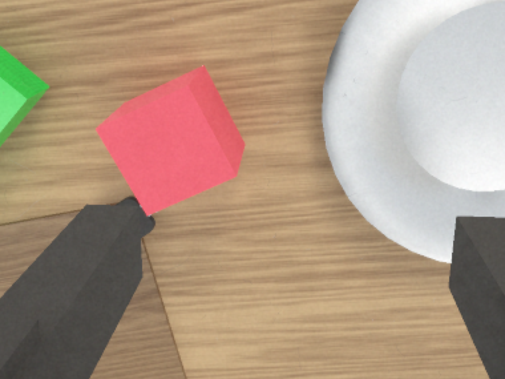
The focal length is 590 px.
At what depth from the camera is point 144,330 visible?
0.320m

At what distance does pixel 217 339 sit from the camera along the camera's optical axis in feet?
1.058

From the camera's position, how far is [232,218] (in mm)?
295

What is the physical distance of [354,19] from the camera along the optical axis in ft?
0.783

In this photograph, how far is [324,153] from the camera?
27.8 cm

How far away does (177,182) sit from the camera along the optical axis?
0.244m

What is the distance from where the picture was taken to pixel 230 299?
12.30 inches

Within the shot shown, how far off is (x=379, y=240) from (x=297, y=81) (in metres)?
0.090

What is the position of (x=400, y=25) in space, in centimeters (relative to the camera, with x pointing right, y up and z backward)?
(6.3, 6.9, -24.3)

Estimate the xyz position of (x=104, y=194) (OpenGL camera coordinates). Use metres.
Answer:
(-0.071, -0.002, -0.294)

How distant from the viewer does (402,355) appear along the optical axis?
319mm
